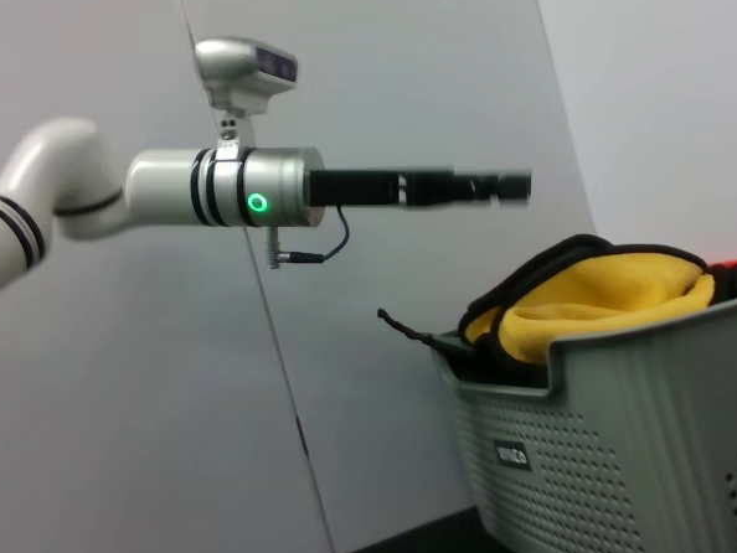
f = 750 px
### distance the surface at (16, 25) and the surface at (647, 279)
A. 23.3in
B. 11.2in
A. 23.3in

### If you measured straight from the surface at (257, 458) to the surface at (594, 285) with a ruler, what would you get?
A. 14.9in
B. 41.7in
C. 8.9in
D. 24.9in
A. 14.9in

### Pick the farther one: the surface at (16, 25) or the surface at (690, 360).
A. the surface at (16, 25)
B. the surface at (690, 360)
A. the surface at (16, 25)

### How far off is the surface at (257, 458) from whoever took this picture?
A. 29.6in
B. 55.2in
A. 29.6in

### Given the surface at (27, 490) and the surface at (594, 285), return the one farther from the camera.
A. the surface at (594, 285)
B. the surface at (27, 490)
B. the surface at (27, 490)

